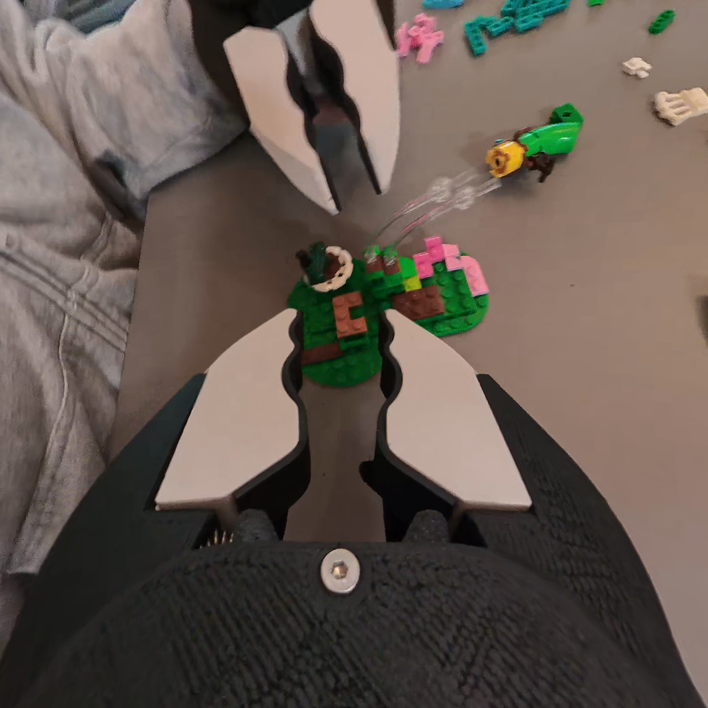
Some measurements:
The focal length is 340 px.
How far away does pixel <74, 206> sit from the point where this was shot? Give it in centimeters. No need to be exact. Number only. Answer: 21
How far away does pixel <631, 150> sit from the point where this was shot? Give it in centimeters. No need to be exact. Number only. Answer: 19
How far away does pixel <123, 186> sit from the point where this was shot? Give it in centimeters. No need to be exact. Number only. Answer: 28
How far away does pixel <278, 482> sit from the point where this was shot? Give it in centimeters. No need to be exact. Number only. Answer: 7
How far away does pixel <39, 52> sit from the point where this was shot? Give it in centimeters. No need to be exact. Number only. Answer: 24
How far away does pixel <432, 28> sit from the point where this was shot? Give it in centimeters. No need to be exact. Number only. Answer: 25
